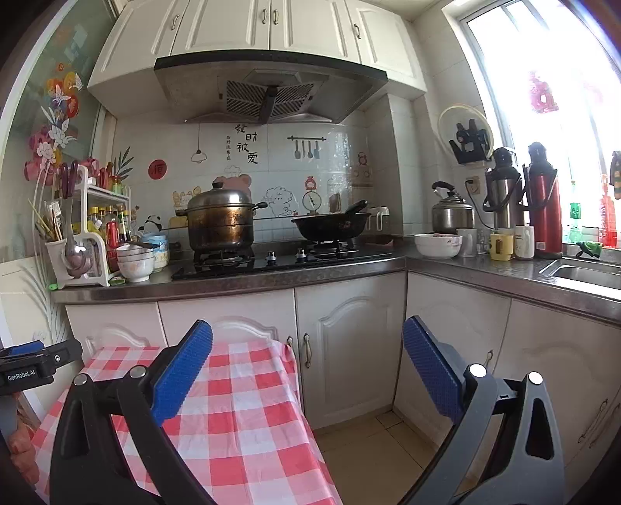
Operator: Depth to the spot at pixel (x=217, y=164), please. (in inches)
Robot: 41.3 inches
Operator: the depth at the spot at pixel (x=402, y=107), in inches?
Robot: 40.4 inches
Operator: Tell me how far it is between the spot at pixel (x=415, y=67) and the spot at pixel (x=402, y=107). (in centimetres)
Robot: 26.5 centimetres
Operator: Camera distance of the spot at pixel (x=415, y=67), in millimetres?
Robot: 880 millimetres
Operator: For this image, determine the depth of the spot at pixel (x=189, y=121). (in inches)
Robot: 37.8 inches
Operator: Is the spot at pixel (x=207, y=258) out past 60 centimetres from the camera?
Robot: yes
